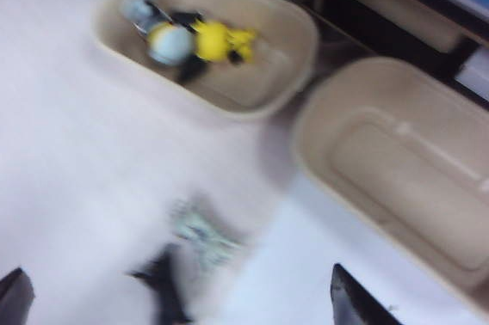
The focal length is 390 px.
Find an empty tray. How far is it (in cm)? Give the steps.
Position in the image: (402, 170)
Edges: (372, 223), (464, 101)
Size in pixels = √((464 − 372)² + (223 − 101)²) = 153 px
Actual size ≈ 10.5 cm
Depth = focal length × actual size / size in pixels = 390 × 10.5 / 153 = 26.8 cm
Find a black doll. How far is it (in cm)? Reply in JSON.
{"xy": [164, 284], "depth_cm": 27.8}
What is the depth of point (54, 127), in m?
0.35
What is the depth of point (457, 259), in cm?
26.8
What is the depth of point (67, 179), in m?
0.32
